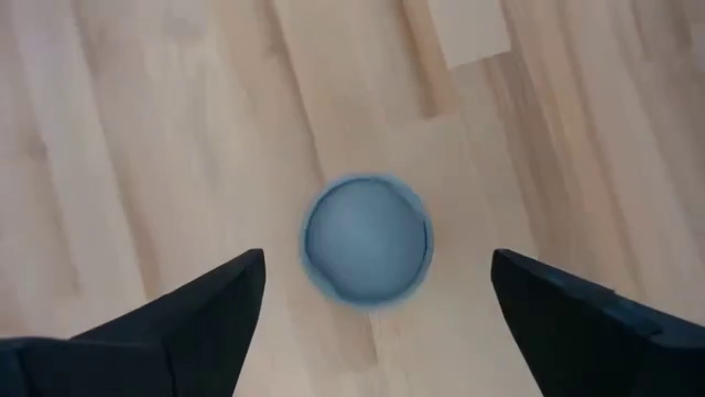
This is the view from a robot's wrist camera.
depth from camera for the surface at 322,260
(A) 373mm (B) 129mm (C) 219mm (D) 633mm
C
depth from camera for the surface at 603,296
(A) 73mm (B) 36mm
A
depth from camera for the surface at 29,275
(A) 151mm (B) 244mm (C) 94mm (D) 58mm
B
